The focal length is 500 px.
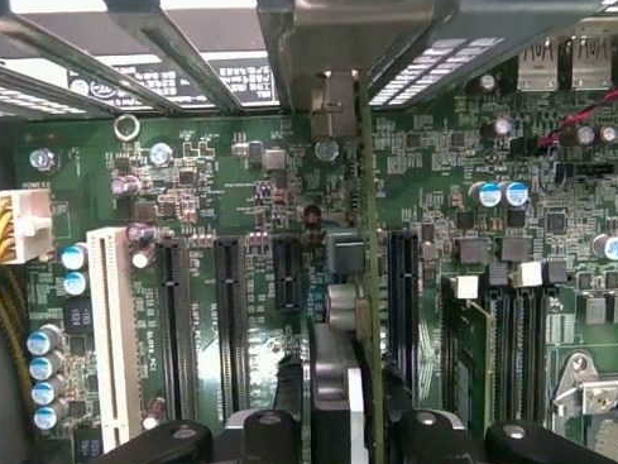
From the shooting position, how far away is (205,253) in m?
0.18

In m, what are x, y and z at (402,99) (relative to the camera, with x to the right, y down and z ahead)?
(0.029, -0.041, 0.152)

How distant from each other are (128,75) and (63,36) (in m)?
0.03

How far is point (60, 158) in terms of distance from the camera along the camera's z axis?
0.568 ft

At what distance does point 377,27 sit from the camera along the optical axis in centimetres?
7.5

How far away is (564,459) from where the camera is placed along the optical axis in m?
0.09

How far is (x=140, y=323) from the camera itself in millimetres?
179

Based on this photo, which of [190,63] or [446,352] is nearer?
[190,63]

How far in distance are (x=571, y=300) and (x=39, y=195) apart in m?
0.19

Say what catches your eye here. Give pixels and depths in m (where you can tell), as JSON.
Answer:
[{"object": "gpu", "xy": [364, 292]}, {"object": "green motherboard", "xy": [223, 178], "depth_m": 0.176}]

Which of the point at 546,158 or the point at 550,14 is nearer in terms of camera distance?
the point at 550,14

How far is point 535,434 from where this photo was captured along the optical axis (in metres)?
0.10

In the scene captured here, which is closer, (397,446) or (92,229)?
(397,446)

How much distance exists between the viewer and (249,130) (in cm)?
17.4

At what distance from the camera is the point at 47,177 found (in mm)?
174

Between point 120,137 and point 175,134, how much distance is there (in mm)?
19

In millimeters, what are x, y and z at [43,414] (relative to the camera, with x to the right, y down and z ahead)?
(-93, 64, 175)

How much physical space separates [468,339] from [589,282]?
0.189 ft
